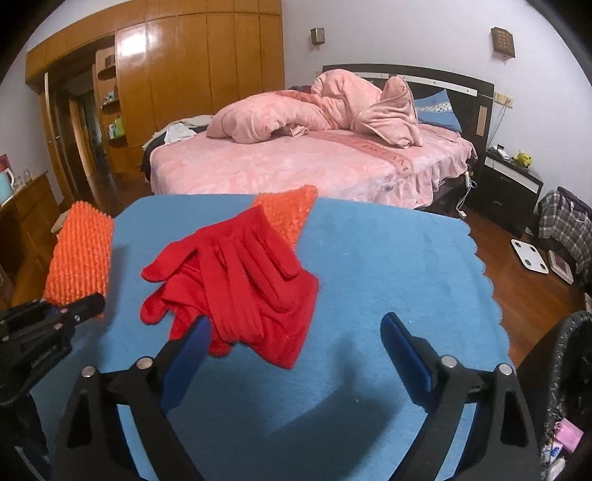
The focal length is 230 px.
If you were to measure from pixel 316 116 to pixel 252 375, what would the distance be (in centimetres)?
108.1

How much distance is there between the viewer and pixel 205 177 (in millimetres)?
538

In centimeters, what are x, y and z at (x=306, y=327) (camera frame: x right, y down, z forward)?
(0.8, 5.5, 16.1)

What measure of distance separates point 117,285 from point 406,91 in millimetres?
1092

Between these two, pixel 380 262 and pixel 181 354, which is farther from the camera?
pixel 380 262

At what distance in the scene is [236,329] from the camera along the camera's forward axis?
0.144m

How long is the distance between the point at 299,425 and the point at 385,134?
950 millimetres

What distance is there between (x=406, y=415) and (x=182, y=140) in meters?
1.495

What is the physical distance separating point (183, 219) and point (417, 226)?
1.059 ft

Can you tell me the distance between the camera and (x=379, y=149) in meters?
0.756

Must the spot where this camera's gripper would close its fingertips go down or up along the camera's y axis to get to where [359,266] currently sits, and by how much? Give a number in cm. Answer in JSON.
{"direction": "up", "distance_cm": 2.3}

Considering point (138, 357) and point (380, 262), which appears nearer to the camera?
point (138, 357)

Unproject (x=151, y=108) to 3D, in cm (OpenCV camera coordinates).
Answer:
(-172.7, -171.2, 189.2)

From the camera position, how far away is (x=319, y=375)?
0.446ft

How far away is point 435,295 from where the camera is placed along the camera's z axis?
0.180m

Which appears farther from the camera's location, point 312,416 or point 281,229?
point 281,229

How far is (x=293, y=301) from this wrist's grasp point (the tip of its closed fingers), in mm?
31

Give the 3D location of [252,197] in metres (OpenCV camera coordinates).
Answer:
(-0.065, -0.084, 0.331)

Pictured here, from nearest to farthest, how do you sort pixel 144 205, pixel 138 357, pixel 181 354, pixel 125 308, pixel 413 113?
1. pixel 181 354
2. pixel 138 357
3. pixel 125 308
4. pixel 144 205
5. pixel 413 113

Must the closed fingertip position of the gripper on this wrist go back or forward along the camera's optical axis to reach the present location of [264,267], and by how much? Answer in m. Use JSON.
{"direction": "forward", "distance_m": 0.033}

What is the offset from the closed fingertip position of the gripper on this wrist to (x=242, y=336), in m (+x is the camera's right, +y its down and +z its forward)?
(-0.037, 0.020, 0.014)

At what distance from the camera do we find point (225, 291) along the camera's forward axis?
0.155 metres

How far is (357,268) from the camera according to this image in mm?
212

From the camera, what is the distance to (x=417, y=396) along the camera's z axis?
0.060 m

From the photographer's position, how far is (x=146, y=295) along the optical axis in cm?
19.1

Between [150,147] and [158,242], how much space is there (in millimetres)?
1349

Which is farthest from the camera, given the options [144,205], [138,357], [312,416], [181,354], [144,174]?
[144,174]
